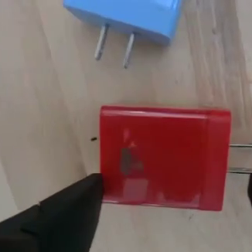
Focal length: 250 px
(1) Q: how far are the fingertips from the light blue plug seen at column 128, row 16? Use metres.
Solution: 0.069
